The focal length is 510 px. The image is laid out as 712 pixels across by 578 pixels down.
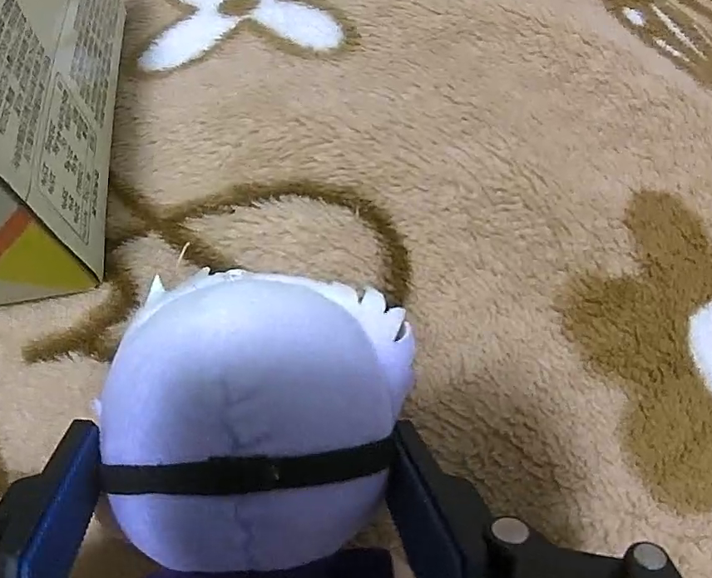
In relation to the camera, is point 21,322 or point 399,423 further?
point 21,322

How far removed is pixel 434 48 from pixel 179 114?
95 millimetres

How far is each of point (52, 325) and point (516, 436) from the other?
0.137 meters

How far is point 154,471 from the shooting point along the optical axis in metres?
0.083

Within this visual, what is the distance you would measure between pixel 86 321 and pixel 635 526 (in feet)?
0.564

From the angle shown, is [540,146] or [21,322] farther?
[540,146]

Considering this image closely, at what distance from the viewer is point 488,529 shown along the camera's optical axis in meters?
0.077

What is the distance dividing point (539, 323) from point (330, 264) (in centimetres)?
6.3

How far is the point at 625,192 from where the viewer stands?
0.158m

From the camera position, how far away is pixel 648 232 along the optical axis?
0.505ft

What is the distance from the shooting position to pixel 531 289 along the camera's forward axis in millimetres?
146

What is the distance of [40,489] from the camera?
0.072 meters

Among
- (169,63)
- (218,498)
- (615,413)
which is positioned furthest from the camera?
(169,63)

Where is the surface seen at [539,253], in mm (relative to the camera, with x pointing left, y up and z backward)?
(-56, 11, -150)

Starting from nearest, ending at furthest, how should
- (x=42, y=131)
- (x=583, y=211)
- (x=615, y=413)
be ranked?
(x=42, y=131), (x=615, y=413), (x=583, y=211)

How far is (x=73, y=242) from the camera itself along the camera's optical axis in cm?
11.9

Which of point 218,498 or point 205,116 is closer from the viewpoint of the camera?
point 218,498

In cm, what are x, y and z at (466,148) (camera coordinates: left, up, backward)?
(-3.6, 4.4, -15.8)

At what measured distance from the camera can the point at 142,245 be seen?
143 millimetres

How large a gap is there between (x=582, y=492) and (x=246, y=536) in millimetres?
93

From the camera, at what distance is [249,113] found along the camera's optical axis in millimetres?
162

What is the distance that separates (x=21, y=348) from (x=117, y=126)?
0.085m

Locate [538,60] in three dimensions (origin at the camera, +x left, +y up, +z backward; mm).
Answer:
(-73, 85, -174)
